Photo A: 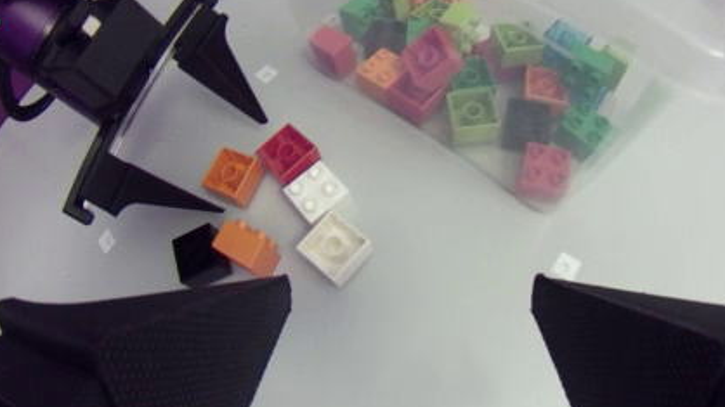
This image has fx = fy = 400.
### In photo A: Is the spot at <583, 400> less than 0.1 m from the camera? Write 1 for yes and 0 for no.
1

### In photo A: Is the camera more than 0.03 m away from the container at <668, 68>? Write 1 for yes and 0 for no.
1

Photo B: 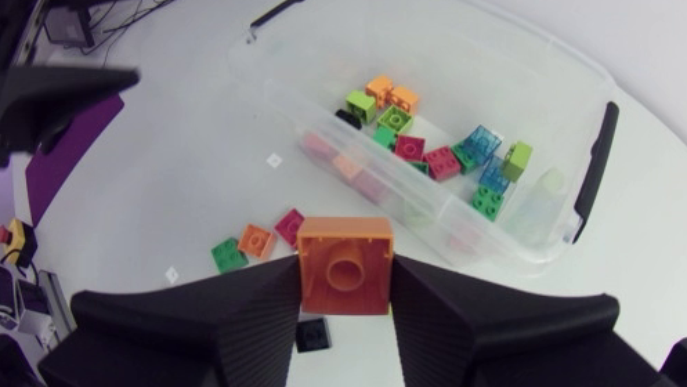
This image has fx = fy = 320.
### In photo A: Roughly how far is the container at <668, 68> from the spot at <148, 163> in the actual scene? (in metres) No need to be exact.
around 0.35 m

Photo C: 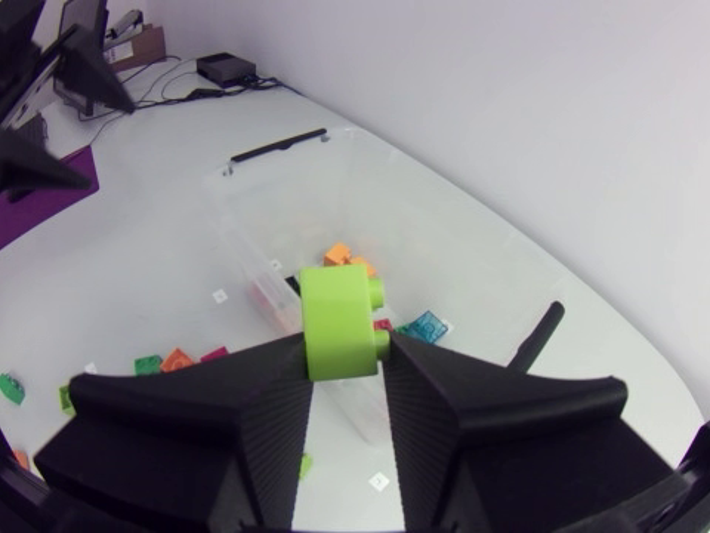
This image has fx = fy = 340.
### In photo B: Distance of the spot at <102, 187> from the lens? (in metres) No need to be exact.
around 0.42 m

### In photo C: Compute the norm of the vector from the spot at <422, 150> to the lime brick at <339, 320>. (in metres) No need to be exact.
around 0.62 m

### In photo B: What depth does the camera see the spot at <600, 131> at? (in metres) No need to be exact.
around 0.15 m

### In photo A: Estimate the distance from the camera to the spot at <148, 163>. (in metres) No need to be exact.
around 0.30 m

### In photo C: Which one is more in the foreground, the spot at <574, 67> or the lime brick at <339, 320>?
the lime brick at <339, 320>

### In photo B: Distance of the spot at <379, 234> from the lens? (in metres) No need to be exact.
around 0.10 m

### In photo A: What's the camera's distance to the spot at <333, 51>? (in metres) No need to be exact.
around 0.27 m

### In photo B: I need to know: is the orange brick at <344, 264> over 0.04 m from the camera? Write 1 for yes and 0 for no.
1

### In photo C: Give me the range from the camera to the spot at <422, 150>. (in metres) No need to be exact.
around 0.64 m

